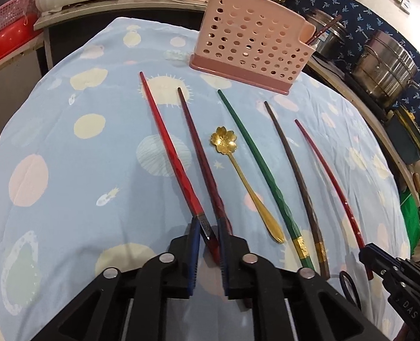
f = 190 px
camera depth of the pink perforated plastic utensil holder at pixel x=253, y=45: 0.221 m
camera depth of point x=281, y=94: 0.290 m
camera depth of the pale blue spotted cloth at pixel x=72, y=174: 0.117 m
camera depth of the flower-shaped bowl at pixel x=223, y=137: 0.174 m
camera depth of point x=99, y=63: 0.204 m
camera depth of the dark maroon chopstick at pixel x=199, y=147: 0.168 m
